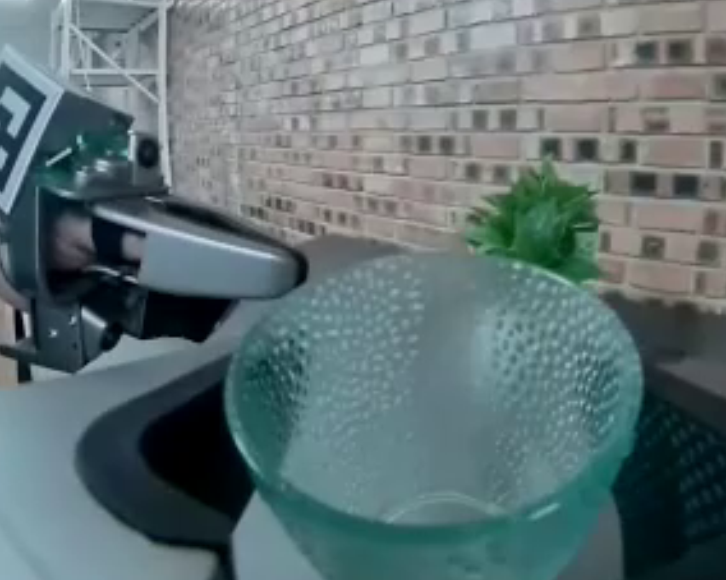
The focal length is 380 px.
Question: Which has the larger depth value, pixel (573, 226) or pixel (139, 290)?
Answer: pixel (573, 226)

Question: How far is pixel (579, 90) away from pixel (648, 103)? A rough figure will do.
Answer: 0.14 meters

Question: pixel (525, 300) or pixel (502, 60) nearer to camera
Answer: pixel (525, 300)

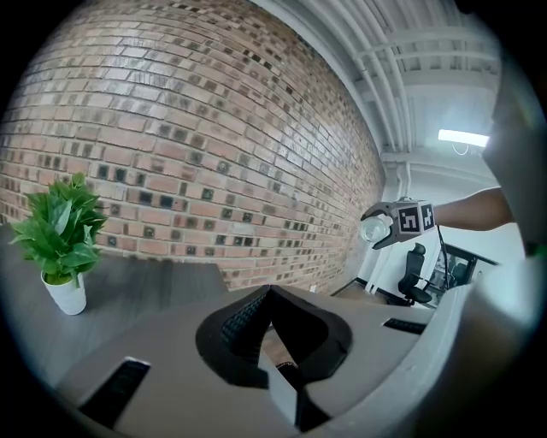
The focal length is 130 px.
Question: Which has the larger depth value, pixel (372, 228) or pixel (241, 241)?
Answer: pixel (241, 241)

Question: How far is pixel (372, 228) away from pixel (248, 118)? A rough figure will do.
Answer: 0.62 meters

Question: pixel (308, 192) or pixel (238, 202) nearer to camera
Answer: pixel (238, 202)

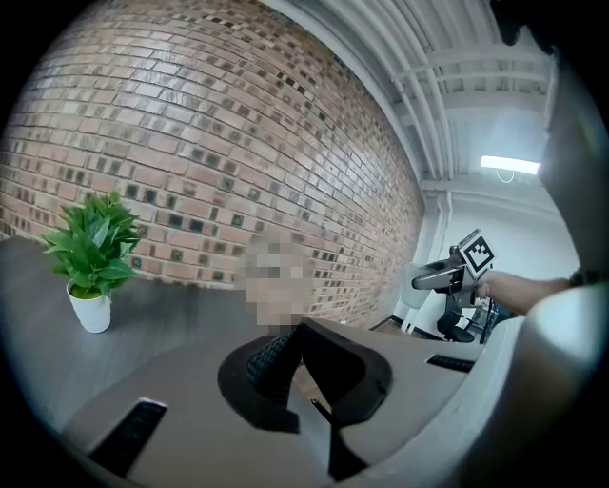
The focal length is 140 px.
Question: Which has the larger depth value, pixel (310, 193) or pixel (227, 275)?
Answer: pixel (310, 193)

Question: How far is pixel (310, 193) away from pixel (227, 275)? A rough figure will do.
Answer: 0.54 meters

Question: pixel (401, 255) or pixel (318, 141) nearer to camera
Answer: pixel (318, 141)

